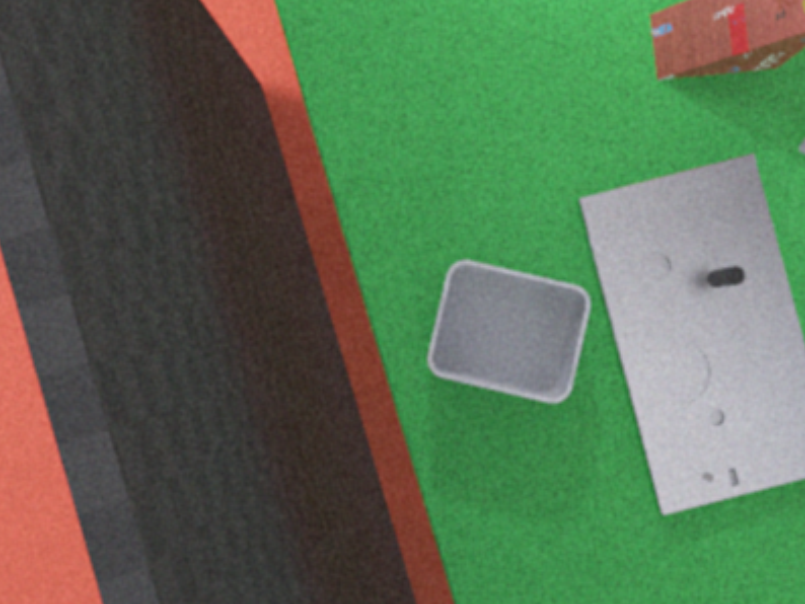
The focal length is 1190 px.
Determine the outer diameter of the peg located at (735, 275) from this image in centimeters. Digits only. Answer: 1.2
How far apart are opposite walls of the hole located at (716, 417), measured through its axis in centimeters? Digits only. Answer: 1.1
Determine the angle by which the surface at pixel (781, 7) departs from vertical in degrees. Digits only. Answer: 33
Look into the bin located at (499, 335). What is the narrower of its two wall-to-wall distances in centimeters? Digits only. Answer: 6.6
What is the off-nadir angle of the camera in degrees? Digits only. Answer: 2
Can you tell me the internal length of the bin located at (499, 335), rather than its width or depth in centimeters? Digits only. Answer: 8.2
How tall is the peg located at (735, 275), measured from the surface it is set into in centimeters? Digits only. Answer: 4.8
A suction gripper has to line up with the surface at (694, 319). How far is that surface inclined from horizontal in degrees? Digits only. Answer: 0
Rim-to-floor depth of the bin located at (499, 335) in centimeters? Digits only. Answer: 6.9
